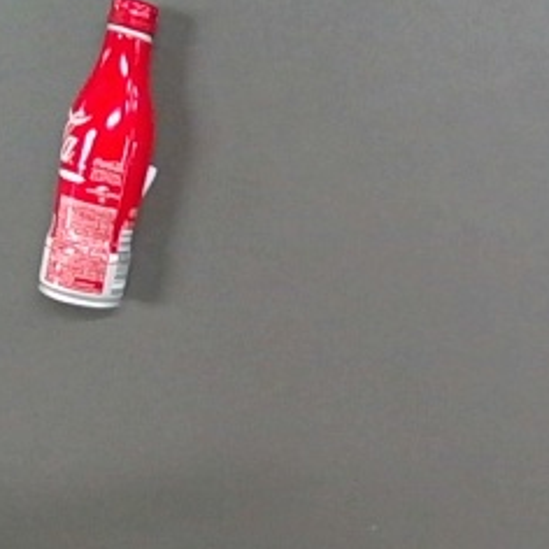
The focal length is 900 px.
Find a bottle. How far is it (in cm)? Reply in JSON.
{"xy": [108, 170], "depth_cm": 56.1}
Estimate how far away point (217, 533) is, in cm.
67.6
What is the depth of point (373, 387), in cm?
65.0
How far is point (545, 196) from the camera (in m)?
0.618
